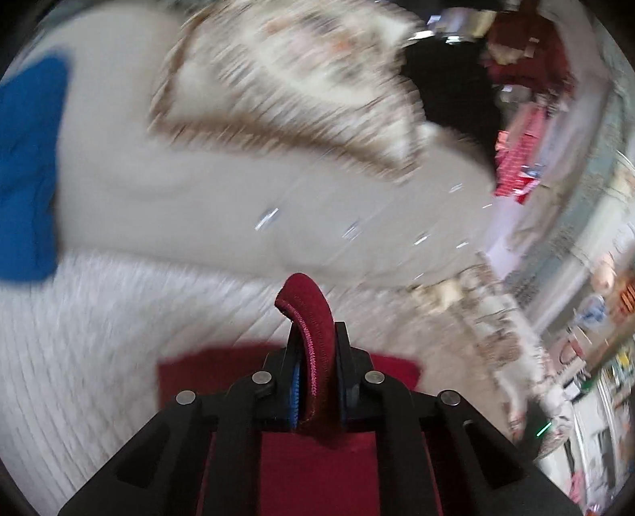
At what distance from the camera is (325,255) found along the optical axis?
0.446 meters

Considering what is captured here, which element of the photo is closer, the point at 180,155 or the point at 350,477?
the point at 350,477

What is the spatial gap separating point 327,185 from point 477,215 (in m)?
0.412

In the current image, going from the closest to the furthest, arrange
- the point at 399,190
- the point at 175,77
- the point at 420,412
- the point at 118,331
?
the point at 420,412 → the point at 175,77 → the point at 118,331 → the point at 399,190

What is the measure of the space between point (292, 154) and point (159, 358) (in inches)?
14.32

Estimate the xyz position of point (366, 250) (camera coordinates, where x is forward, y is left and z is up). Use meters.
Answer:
(0.461, -0.093, 0.014)

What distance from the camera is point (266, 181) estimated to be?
0.364 meters

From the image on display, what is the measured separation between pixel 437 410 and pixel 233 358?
31.2cm

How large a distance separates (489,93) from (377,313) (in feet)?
2.041

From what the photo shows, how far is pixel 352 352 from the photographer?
95 mm

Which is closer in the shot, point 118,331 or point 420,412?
point 420,412

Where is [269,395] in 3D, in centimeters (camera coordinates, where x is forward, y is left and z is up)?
(7.1, 1.6, -4.5)

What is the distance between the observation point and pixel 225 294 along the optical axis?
0.409 metres

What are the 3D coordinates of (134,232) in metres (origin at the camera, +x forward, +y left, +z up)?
(0.351, 0.324, 0.049)

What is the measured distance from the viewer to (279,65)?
9.95 inches

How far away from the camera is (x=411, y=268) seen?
0.531 meters

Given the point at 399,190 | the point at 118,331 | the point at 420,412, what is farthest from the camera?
the point at 399,190

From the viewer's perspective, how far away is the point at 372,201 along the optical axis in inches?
16.48

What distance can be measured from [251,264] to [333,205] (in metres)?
0.176

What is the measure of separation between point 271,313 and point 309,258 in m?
0.118

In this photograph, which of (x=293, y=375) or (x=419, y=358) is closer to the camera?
(x=293, y=375)

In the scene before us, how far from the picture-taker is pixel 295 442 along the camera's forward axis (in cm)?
24.7

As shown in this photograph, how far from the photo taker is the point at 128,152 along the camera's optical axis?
0.911 ft
